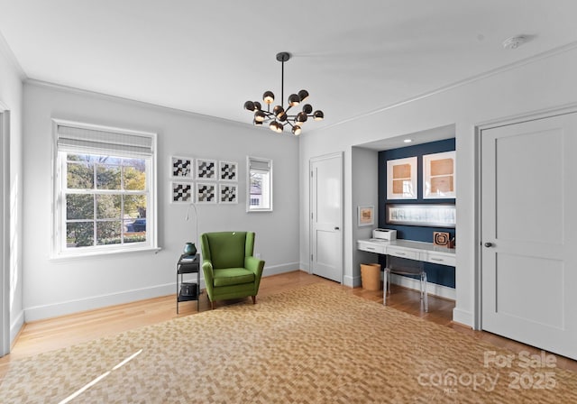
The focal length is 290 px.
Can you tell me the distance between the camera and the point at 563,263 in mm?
2562

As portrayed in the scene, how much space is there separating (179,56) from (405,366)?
3.43 m

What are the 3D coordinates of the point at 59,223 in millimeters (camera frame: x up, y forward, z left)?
(-259, 3492, 2804)

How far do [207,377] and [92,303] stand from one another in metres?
2.33

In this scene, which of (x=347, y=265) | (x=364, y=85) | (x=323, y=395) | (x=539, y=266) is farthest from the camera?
(x=347, y=265)

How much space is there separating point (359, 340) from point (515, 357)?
135cm

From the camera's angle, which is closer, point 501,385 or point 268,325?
point 501,385

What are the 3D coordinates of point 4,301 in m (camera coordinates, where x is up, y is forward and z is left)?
(-0.89, 2.56, 2.54)

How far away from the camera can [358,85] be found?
3.39 m

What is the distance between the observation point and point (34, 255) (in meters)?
3.32

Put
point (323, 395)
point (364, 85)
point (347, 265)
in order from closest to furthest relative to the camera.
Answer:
1. point (323, 395)
2. point (364, 85)
3. point (347, 265)

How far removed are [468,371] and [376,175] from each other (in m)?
3.32

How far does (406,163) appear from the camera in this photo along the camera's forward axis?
4.67m

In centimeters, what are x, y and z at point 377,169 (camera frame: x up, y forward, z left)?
(59, 511, -159)

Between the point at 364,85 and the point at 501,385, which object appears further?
the point at 364,85

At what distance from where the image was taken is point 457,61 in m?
2.82

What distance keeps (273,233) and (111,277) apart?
263 cm

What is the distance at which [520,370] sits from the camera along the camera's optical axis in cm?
235

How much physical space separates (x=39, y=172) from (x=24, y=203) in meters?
0.38

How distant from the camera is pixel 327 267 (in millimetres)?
5098

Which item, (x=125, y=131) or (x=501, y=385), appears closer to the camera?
(x=501, y=385)

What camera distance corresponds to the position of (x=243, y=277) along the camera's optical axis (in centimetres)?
371

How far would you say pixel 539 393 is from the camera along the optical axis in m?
2.05
